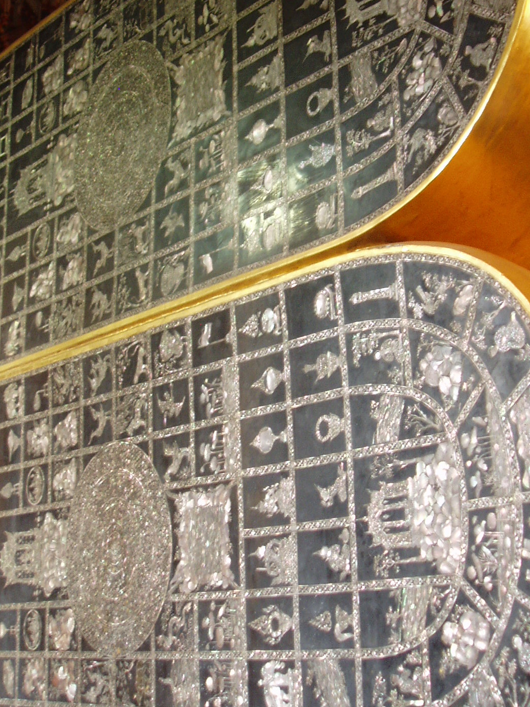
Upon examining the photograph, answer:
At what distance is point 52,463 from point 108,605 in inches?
24.6

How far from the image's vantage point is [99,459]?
325cm

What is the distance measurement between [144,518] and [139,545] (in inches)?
3.2

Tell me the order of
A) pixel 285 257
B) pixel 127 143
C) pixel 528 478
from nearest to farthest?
1. pixel 528 478
2. pixel 285 257
3. pixel 127 143

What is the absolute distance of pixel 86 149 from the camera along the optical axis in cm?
363

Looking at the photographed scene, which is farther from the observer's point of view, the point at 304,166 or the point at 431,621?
the point at 304,166

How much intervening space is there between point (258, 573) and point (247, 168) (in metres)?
1.11

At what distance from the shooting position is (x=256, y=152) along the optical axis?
283cm

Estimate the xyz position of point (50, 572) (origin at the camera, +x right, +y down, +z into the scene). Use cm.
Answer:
(-70, 72, 339)

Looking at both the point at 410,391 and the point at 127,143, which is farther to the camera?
the point at 127,143

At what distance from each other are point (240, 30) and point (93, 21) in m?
0.99

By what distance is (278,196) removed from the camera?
8.97 feet

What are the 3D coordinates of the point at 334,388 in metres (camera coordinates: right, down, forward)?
(0.17, 0.08, 2.42)

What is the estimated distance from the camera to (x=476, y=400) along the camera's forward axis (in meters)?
2.09

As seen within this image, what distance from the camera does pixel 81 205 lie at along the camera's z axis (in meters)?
3.60

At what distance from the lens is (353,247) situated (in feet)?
8.09

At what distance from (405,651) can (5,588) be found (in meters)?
1.92

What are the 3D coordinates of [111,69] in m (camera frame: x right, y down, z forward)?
(-0.55, -1.02, 3.56)

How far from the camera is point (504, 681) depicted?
194 centimetres

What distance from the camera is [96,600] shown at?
3145mm

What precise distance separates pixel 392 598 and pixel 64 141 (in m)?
2.31

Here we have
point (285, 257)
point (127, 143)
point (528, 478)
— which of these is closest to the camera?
point (528, 478)

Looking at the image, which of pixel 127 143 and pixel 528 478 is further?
pixel 127 143
